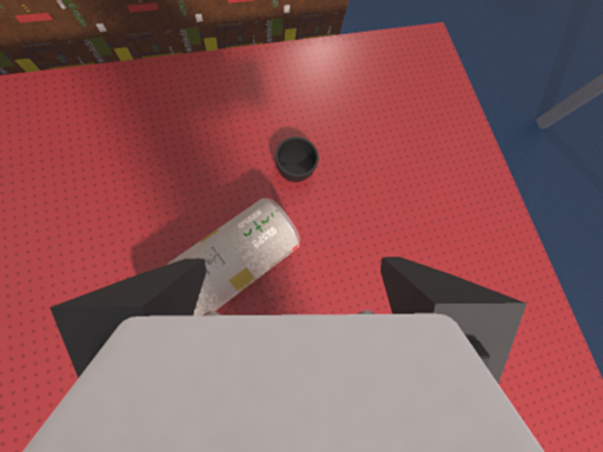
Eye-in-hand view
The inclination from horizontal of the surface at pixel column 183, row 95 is 0°.
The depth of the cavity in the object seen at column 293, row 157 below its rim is 17 mm.
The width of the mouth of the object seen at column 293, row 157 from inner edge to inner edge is 38 mm.
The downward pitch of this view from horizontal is 74°.
